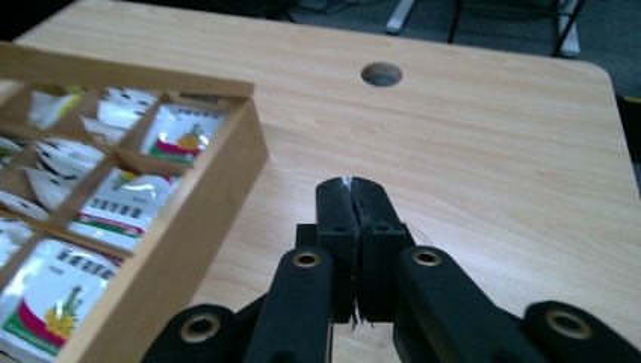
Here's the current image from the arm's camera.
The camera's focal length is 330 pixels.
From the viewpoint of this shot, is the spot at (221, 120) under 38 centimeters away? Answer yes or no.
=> Yes.
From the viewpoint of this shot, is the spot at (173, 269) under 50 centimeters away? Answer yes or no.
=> Yes.
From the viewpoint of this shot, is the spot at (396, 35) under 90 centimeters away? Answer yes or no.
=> No.
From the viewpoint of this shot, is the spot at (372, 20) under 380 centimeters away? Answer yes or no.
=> Yes.
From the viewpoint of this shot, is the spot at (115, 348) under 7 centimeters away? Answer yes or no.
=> No.
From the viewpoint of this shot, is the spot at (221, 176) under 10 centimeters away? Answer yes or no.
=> No.
